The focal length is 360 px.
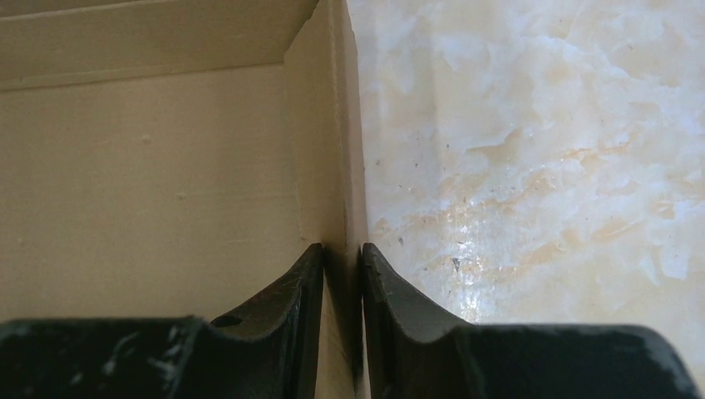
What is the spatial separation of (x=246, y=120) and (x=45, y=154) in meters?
0.115

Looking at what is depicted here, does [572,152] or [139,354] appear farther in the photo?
[572,152]

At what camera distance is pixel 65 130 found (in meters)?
0.194

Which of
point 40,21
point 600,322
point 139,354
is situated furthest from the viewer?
point 600,322

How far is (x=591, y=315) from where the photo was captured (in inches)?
6.95

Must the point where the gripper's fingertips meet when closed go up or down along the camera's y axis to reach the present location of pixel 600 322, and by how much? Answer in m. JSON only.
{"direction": "down", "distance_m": 0.039}

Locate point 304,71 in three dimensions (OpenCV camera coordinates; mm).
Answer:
(-22, -59, 162)

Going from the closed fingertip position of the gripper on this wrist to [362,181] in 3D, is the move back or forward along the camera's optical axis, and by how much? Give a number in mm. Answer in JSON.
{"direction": "forward", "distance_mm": 31}

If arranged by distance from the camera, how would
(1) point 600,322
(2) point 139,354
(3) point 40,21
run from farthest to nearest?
(1) point 600,322 → (3) point 40,21 → (2) point 139,354

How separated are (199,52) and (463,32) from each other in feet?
0.431

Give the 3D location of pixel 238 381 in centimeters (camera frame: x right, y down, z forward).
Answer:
(-1.6, 2.4, 4.9)

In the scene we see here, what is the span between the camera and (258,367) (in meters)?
0.048

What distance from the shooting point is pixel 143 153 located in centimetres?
19.0

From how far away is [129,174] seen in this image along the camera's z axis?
0.191m

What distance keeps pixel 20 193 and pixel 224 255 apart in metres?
0.121

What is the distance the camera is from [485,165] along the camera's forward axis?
0.589 ft

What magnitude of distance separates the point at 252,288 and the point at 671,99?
22.9 centimetres

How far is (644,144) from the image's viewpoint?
174 millimetres

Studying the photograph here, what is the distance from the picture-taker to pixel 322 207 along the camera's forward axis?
0.527 feet

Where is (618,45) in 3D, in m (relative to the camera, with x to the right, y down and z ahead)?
(0.130, -0.077, 0.174)

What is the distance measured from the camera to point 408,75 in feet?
0.597

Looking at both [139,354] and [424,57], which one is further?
[424,57]

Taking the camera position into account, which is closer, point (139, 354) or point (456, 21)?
point (139, 354)

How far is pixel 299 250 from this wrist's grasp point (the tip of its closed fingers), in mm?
43

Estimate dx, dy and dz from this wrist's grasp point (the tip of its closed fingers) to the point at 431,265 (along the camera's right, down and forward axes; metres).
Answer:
(0.044, 0.012, 0.033)

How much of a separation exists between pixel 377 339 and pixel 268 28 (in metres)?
0.138

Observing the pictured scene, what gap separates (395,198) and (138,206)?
13.7 centimetres
